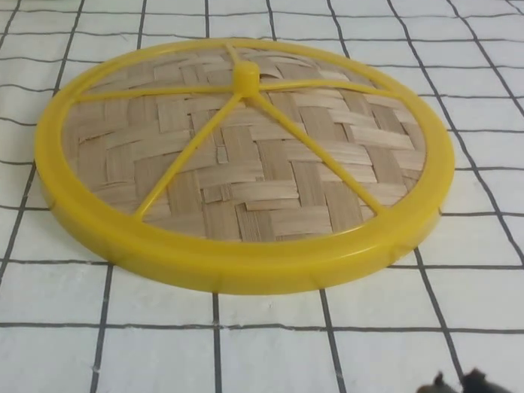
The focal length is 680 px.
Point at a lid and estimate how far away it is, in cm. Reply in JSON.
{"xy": [245, 165], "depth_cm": 33.6}
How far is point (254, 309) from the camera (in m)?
0.306
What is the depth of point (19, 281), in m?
0.320
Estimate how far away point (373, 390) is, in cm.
27.3
